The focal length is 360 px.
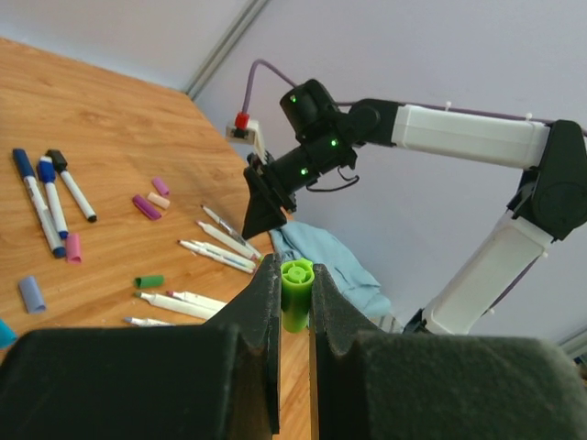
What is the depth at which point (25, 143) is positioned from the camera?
15.93 inches

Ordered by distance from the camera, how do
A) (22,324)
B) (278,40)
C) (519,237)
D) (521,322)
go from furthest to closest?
(278,40) → (521,322) → (519,237) → (22,324)

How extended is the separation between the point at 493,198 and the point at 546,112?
188 millimetres

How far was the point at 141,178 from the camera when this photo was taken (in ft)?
1.702

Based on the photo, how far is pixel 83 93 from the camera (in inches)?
22.11

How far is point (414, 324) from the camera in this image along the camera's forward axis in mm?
537

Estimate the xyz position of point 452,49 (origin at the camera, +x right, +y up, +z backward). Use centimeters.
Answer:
(31.6, 35.9, -73.0)

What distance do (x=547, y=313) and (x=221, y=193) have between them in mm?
709

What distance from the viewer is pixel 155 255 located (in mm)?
432

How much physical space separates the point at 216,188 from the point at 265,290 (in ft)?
1.921

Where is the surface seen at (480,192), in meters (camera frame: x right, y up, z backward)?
(0.382, 0.064, -0.752)

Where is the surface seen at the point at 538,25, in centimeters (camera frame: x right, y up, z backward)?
(45.5, 37.6, -67.2)

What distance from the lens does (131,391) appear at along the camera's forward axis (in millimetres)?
31

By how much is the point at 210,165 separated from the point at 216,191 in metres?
0.083

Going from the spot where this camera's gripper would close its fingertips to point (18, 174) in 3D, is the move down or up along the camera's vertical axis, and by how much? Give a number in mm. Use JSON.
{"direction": "up", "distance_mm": 69}

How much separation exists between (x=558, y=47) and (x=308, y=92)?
520mm

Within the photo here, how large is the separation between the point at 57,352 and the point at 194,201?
0.570m

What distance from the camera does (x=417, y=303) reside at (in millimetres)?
836

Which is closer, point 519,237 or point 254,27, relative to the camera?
point 519,237

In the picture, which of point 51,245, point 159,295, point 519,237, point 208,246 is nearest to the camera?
point 51,245

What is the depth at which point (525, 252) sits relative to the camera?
0.440 meters

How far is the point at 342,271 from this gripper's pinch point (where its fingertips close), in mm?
594

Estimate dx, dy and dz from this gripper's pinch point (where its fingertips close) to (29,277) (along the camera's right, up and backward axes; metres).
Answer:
(-0.224, -0.027, -0.145)

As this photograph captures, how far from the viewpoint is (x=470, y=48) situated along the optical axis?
28.28 inches

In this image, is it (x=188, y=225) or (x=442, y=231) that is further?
(x=442, y=231)

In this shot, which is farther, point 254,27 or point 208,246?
point 254,27

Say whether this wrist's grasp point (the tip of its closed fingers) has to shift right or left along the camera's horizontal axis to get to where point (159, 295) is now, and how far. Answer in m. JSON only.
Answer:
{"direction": "left", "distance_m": 0.148}
